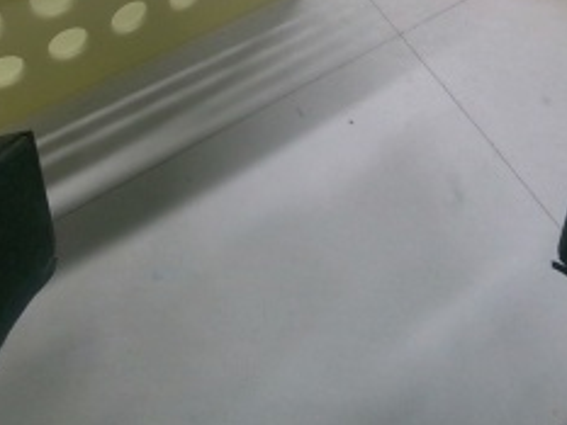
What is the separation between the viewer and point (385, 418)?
0.117 m

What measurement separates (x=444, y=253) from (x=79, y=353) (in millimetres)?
89

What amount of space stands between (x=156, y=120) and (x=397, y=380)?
0.086 m

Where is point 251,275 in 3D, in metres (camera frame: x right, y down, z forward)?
(-0.007, 0.015, 0.123)

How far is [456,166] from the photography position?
14.3 cm

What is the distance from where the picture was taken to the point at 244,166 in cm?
13.2

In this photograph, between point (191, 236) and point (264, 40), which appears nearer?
point (191, 236)

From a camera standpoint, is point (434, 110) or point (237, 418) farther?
point (434, 110)

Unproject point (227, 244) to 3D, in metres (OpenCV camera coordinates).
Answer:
(-0.013, 0.007, 0.125)

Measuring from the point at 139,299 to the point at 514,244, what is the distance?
95 mm

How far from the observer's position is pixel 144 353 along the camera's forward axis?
113 mm

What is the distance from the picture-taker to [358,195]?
0.135m

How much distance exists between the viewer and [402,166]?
14.0 centimetres

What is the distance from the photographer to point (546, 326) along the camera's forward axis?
0.432ft

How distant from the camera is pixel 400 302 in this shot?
0.418 feet

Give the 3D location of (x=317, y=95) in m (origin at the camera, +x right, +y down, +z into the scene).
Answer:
(0.009, -0.032, 0.143)

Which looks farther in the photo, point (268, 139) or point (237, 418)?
point (268, 139)

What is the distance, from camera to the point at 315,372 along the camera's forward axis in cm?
11.8

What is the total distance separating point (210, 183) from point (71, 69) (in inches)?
1.65

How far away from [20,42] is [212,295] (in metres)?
0.067

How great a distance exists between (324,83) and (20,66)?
0.076 metres
